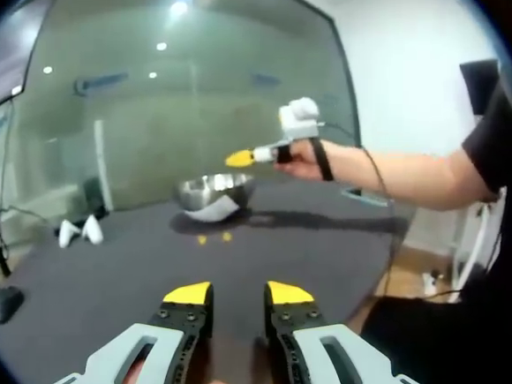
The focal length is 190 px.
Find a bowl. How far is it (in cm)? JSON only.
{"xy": [209, 198], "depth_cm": 35.1}
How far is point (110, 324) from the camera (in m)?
0.134
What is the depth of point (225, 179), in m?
0.516
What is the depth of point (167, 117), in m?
0.660
